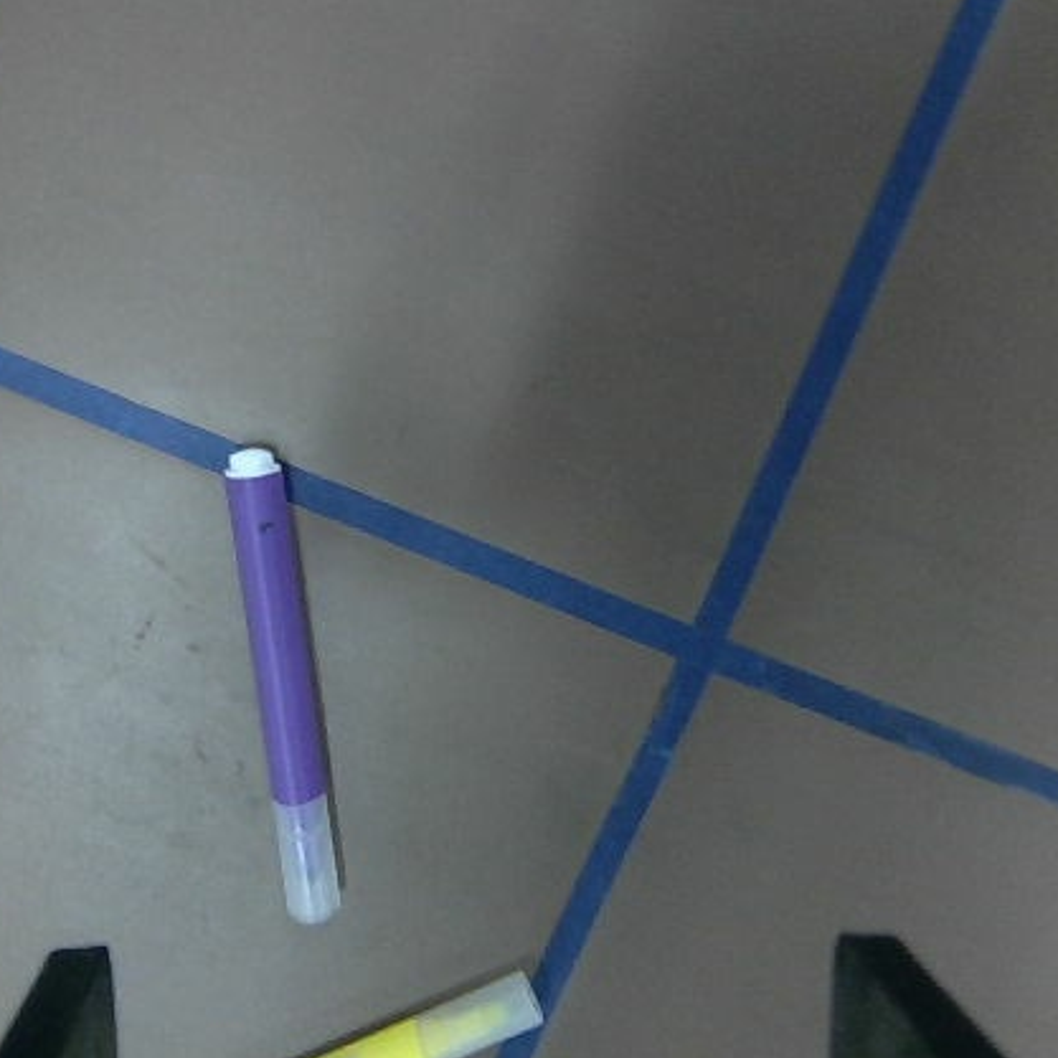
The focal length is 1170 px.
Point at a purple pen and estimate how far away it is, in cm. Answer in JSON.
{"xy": [262, 529], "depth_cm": 30.1}
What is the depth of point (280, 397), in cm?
30.1
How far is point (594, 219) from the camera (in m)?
0.291
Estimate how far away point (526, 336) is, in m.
0.297
